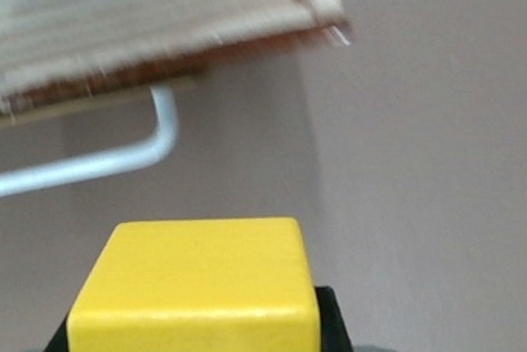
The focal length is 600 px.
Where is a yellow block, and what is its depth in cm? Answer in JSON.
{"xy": [197, 338], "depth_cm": 11.8}
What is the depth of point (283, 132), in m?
0.408
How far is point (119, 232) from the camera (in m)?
0.157
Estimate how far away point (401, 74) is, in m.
0.406
